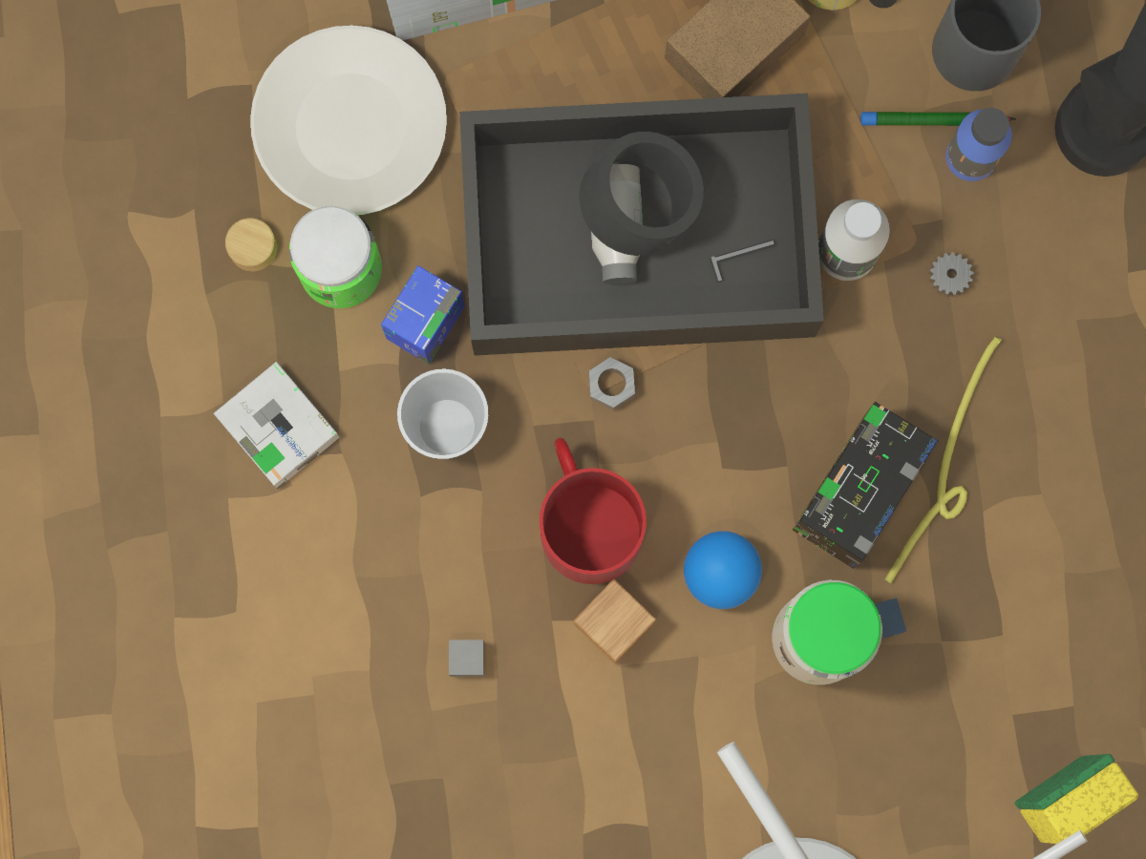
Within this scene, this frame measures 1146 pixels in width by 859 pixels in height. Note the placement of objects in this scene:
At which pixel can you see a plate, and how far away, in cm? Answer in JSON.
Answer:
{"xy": [349, 119], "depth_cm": 219.1}

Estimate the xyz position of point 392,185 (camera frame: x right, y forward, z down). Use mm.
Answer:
(-160, 2171, -215)

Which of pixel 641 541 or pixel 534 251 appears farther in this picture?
pixel 534 251

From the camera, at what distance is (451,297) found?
210.1 centimetres

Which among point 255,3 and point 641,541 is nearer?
point 641,541

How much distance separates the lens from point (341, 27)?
218.2 cm

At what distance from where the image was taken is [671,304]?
2.166 m

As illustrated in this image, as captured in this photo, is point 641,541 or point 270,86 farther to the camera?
point 270,86

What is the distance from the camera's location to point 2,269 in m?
2.175

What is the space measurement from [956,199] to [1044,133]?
0.100 meters

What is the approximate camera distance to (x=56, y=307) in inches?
85.44

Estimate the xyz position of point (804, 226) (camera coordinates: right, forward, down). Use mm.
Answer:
(198, 2102, -173)

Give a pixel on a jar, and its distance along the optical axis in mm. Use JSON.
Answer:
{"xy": [827, 633], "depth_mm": 1987}

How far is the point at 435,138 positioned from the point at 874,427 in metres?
0.463

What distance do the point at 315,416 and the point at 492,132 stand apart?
29.1 centimetres

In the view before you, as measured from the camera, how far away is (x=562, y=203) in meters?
2.179

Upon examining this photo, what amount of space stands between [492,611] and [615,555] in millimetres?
117

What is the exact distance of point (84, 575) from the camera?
2.136 m

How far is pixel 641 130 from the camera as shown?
85.21 inches
